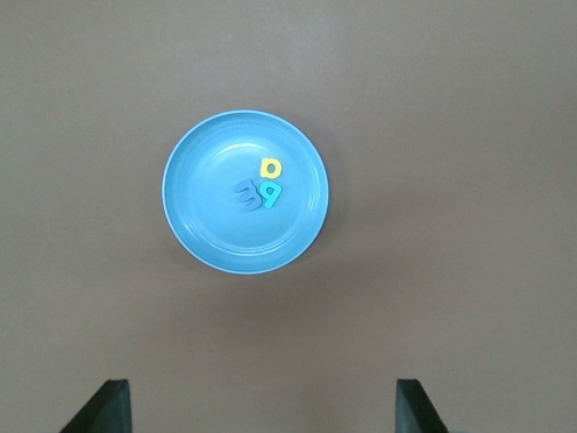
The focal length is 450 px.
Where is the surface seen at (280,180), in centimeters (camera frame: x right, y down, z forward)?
(-0.9, -4.3, 55.1)

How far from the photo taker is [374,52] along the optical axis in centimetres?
53.2

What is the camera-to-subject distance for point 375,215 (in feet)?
1.87

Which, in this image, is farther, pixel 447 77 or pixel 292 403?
pixel 292 403

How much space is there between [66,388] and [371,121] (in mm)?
530

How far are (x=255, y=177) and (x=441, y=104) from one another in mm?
243

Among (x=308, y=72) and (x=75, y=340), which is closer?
(x=308, y=72)

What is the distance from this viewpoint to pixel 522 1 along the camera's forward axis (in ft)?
1.72

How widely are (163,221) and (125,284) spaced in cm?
9.8

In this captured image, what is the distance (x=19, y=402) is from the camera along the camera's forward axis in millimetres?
604

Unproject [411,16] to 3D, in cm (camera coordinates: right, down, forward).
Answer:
(14.4, -23.4, 52.5)

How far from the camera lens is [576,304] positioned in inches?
23.64

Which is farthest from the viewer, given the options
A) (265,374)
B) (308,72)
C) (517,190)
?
(265,374)

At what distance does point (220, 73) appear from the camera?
53.2 cm

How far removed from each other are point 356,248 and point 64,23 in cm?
43.6

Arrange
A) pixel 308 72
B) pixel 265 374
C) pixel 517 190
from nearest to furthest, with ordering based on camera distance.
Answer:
pixel 308 72 < pixel 517 190 < pixel 265 374

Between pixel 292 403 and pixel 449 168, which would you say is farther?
pixel 292 403

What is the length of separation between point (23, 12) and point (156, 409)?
51.9 cm

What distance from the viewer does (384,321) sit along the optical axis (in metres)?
0.60

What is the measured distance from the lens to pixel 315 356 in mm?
603

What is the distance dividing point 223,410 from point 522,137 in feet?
1.74

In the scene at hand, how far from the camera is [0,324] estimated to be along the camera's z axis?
0.58 meters

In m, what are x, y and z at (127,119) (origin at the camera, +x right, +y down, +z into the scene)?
(-0.192, -0.116, 0.538)
